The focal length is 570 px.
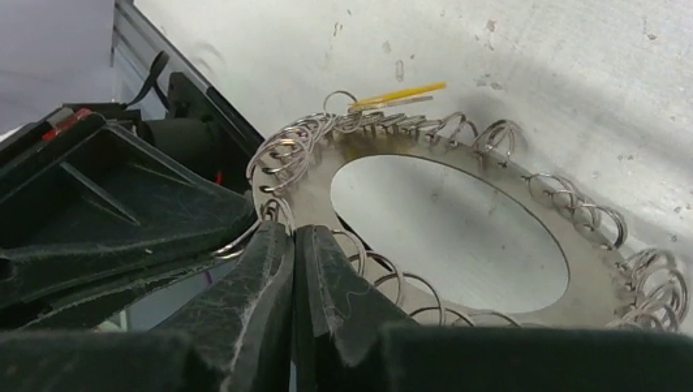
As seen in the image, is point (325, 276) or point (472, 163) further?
point (472, 163)

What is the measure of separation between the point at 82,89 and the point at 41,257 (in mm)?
606

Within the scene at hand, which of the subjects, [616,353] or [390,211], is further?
[390,211]

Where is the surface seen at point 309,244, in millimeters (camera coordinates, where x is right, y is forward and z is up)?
(-8, 118, -10)

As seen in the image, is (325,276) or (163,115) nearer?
(325,276)

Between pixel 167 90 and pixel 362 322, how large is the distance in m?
0.514

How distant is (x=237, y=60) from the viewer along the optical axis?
45.2 cm

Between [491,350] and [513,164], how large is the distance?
9.36 inches

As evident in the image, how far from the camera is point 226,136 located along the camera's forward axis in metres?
0.465

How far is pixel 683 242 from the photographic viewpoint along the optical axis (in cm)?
21.6

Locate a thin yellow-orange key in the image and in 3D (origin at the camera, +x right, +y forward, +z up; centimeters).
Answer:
[396,94], at (2.7, 30.9, 5.6)

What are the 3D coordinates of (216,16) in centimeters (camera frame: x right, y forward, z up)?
(-11.2, 47.2, 15.5)

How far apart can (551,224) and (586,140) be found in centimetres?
3.8

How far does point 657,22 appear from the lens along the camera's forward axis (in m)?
0.209

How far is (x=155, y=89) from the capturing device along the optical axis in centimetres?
55.0

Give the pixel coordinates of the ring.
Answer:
[592, 271]

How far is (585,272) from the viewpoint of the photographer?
23.8 cm

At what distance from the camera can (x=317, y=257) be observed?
0.111 metres

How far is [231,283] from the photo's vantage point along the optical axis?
96 millimetres
